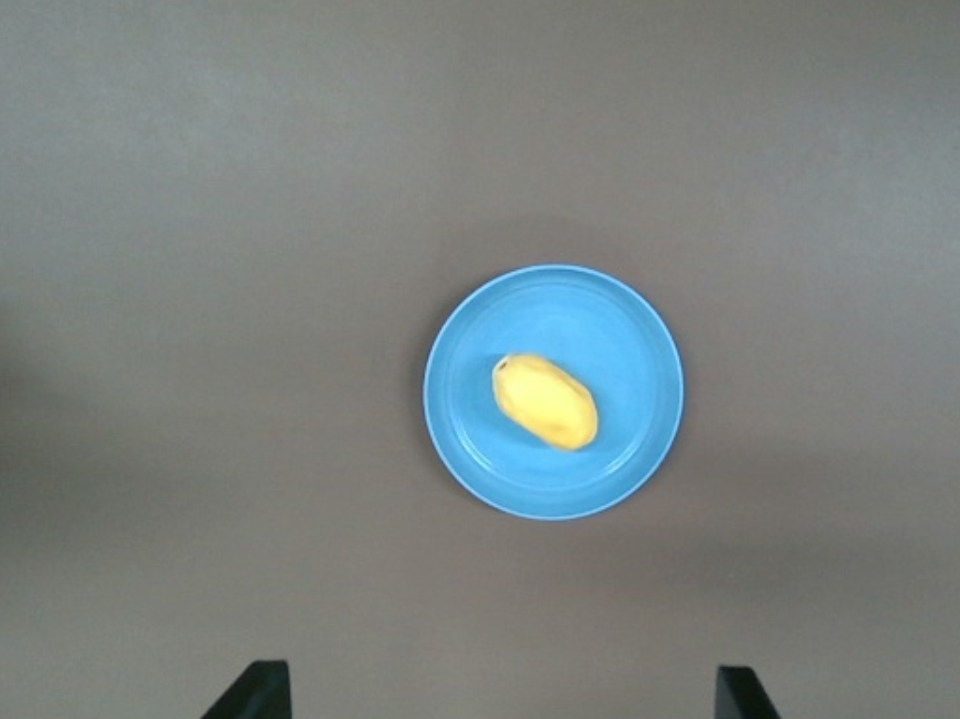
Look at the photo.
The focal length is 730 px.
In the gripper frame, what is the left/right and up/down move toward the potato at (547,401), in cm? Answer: 0.7 to the right; 3.1 up
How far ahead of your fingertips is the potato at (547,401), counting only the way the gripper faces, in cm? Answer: 35.8
